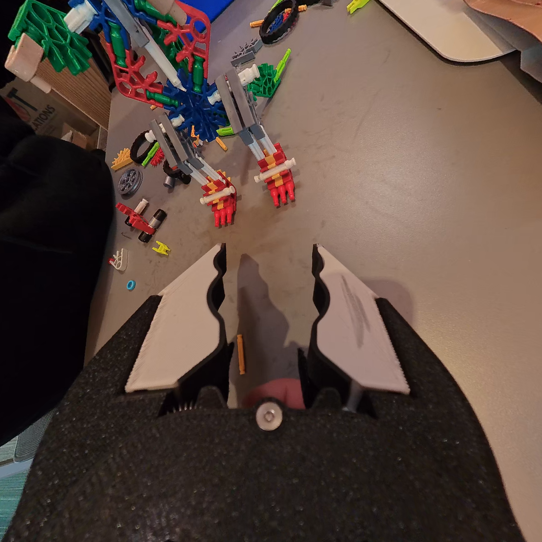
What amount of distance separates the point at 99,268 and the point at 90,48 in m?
0.46

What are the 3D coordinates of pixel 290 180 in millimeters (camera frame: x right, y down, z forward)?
(15, -68, 170)

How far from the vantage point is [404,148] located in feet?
0.49

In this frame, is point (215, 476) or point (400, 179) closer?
point (215, 476)

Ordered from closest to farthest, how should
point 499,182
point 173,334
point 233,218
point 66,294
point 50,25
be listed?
point 173,334 < point 50,25 < point 499,182 < point 233,218 < point 66,294

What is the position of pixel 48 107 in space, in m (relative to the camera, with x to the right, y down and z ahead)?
(-2.054, -1.514, 2.101)

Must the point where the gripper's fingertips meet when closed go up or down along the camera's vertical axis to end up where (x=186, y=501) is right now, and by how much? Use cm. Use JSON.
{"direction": "down", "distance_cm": 5.5}

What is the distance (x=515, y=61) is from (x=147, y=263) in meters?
0.31

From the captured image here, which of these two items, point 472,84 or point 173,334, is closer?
point 173,334

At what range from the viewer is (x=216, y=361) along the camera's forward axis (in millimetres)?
69

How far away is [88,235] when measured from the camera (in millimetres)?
252

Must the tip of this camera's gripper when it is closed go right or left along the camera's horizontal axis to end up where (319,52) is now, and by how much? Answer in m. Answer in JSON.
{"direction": "right", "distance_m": 0.043}

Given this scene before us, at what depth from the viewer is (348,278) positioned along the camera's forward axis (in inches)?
4.09

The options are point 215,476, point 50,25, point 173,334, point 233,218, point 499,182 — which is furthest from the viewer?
point 233,218

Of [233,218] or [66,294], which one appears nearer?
[233,218]

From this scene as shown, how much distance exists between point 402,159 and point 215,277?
140mm

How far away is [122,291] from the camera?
23.6cm

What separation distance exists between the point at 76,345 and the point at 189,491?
26.8 centimetres

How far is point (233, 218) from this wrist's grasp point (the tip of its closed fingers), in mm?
63

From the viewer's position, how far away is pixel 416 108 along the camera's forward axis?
15.2 centimetres

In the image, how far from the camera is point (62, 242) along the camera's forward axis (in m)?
0.22

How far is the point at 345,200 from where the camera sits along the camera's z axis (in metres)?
0.16

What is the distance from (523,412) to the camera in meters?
0.10

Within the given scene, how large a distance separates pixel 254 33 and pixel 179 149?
0.727 ft

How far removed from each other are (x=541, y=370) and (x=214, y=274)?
0.15 metres

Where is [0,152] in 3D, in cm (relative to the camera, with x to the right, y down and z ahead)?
(-26.0, -11.4, 21.9)

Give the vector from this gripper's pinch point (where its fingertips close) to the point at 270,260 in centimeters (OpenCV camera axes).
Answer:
(-0.1, 0.7, 1.7)
